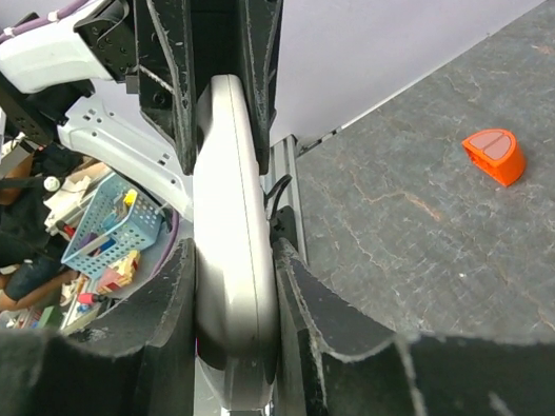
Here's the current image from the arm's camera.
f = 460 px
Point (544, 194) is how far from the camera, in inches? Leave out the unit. 17.7
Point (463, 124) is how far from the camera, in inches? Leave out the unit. 23.0
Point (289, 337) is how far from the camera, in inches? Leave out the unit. 3.6
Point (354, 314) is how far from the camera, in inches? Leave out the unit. 3.5
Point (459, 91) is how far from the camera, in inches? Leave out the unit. 24.9
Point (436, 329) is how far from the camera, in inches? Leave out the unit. 16.7
